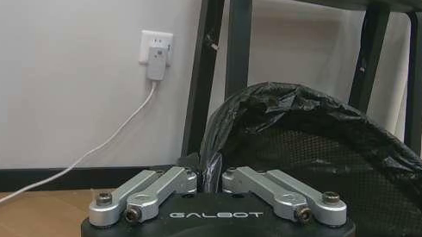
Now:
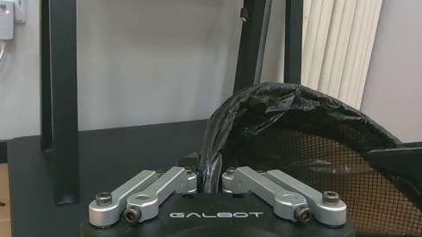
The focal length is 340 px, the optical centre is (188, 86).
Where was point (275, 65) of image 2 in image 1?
[384, 110]
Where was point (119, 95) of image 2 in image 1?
hidden
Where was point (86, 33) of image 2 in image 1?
[217, 75]
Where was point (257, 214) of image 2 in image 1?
on the gripper
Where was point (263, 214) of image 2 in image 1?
on the gripper
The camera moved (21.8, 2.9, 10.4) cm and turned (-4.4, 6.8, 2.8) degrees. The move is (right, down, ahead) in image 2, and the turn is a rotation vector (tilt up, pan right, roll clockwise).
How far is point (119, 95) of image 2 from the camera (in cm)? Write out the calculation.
Match in image 1: hidden, so can't triangulate
Depth ≈ 92.8 cm
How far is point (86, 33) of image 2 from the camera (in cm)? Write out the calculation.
Match in image 1: (217, 75)
Lens distortion: small
Corrected for the turn = (217, 75) rotated by (4.4, -6.8, -2.8) degrees = (175, 48)
Parallax in x = 175 − 86 = 89 px
Pixels from centre = 175 − 188 = -13 px
Depth = (focal length × move right − pixels from centre × move ahead) ÷ parallax = (340 × 21.8 − (-13) × 10.4) ÷ 89 = (7412 − (-135.2)) ÷ 89 = 7547.2 ÷ 89 = 84.8 cm
